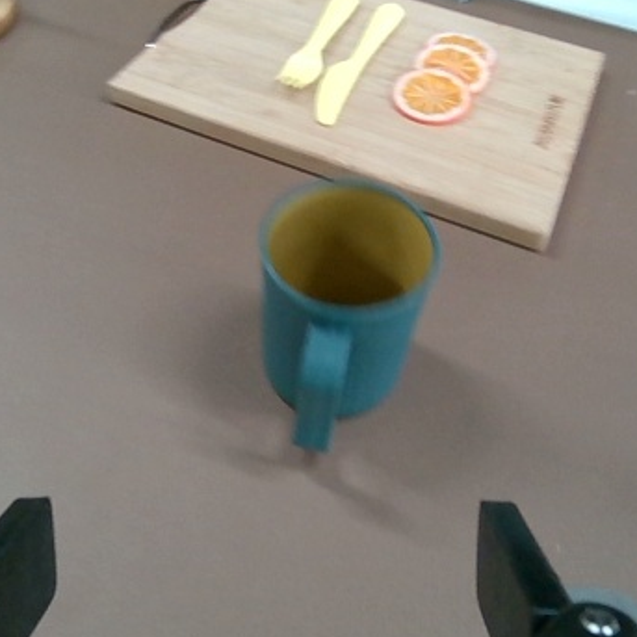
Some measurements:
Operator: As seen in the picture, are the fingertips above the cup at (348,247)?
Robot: No.
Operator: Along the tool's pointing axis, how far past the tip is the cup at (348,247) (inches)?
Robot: Roughly 8.3 in.
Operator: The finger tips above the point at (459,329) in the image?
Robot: No.
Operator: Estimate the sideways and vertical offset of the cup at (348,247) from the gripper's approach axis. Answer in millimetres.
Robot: It's 29 mm to the right and 55 mm up.
